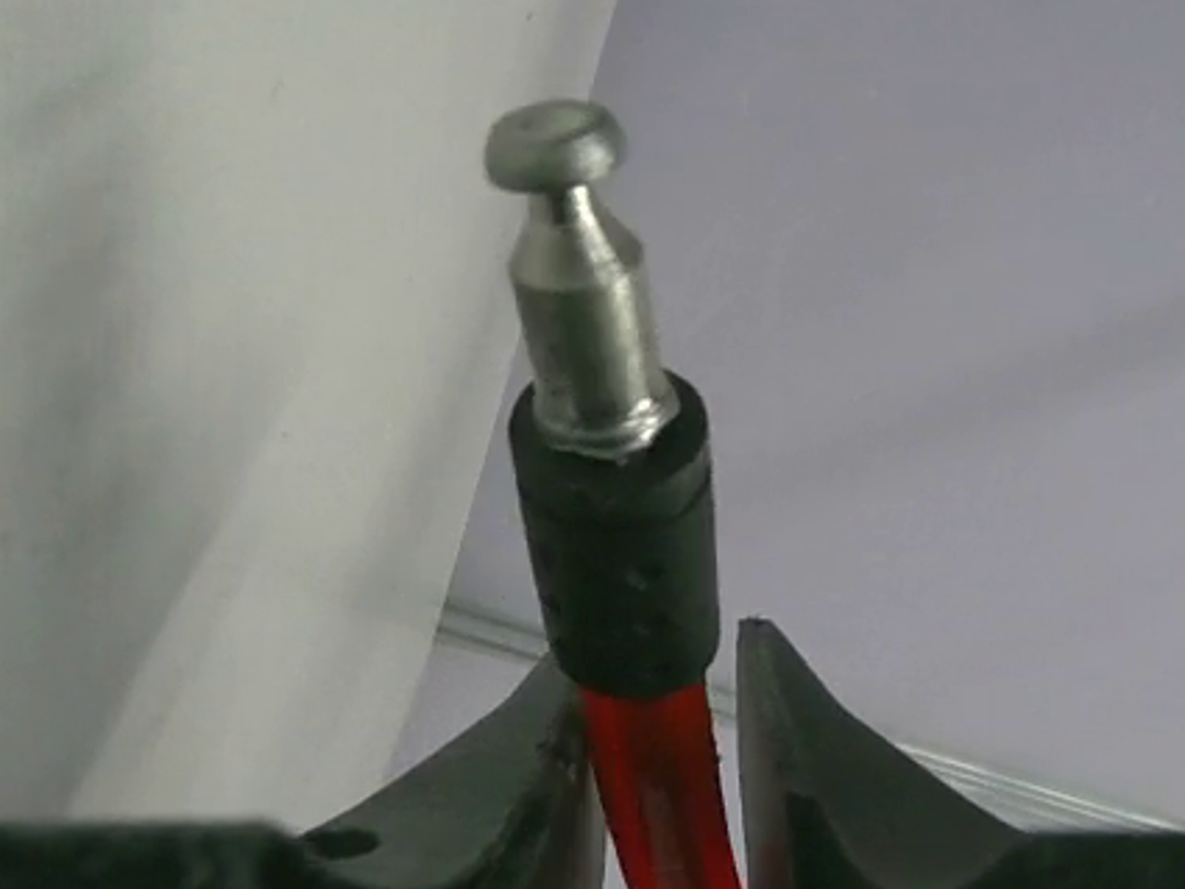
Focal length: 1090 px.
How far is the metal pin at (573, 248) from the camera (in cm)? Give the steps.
Real size ≈ 2.6 cm
Edge pixels: (545, 105), (615, 457)
Size in the image = √((615 − 545)² + (457 − 105)²) = 359 px
Distance from the camera = focal length × real size / size in the image = 1090 × 2.6 / 359 = 7.9 cm
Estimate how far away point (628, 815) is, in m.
0.110
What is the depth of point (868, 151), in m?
0.672
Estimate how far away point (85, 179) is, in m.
0.091
